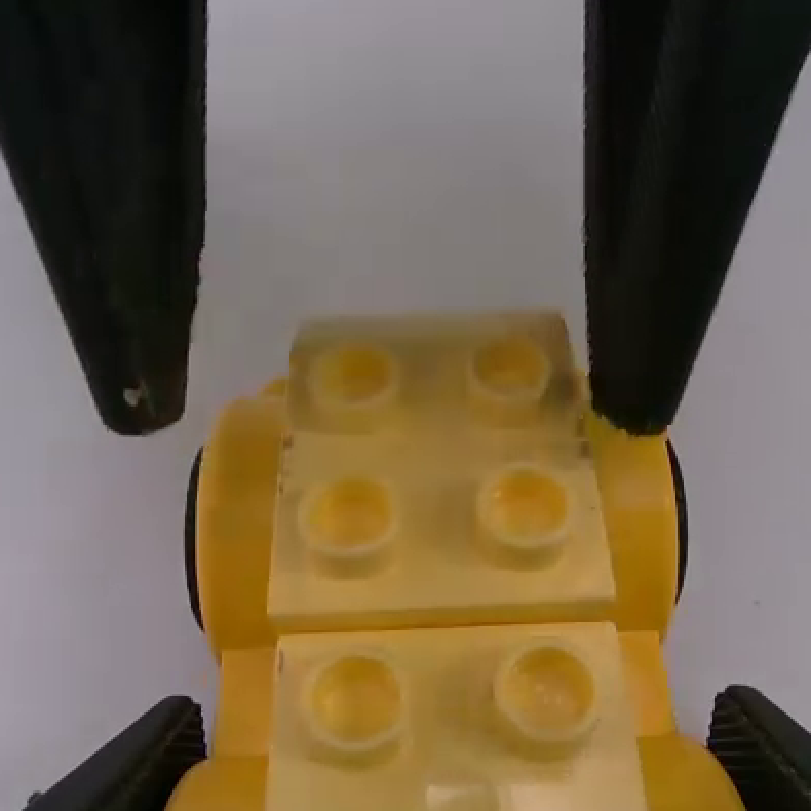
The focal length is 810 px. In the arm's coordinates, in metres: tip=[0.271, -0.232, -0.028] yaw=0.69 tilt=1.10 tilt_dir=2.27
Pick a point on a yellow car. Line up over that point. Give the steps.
Yellow car: pixel (442, 565)
Going straight down, the gripper lands at: (459, 740)
Error right in the image ≈ -0.001 m
Error up in the image ≈ 0.008 m
Image right, in the arm's axes = (cos(yaw), sin(yaw)) = (cos(0.69), sin(0.69)) = (0.771, 0.637)
Image up, in the arm's axes = (-sin(yaw), cos(yaw)) = (-0.637, 0.771)
Move = error right × image right + error up × image up = -0.001 × (0.771, 0.637) + 0.008 × (-0.637, 0.771) = (-0.006, 0.006) m
New position = tip + move = (0.271, -0.232) + (-0.006, 0.006) = (0.265, -0.226) m
Length of the move = √((-0.006)² + 0.006²) = 0.008 m
Lined up to begin with (within 0.02 m)? 0.008 < 0.02, so yes
